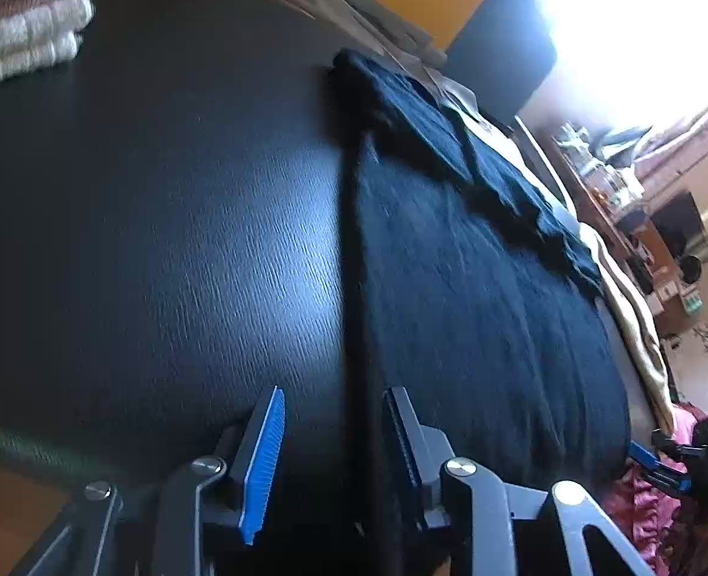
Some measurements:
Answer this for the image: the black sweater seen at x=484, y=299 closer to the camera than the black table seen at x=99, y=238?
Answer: No.
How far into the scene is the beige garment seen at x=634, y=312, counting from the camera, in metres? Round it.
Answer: The camera is 0.57 metres from the beige garment seen at x=634, y=312.
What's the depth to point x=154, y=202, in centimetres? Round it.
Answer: Close to 14 centimetres.
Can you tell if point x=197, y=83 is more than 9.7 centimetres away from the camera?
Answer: Yes.
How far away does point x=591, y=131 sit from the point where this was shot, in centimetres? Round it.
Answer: About 142 centimetres from the camera.
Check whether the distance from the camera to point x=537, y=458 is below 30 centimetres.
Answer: Yes.
